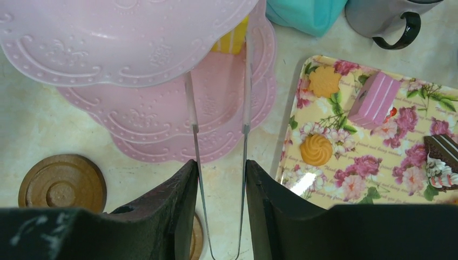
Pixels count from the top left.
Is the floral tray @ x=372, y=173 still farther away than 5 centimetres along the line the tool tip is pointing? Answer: yep
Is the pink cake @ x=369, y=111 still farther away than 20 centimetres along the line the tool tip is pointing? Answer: nope
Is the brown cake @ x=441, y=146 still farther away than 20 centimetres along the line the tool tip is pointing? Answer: nope
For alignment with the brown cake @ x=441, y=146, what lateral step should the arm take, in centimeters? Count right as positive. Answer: 27.5
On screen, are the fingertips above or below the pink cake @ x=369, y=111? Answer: below
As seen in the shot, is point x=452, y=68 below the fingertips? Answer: nope
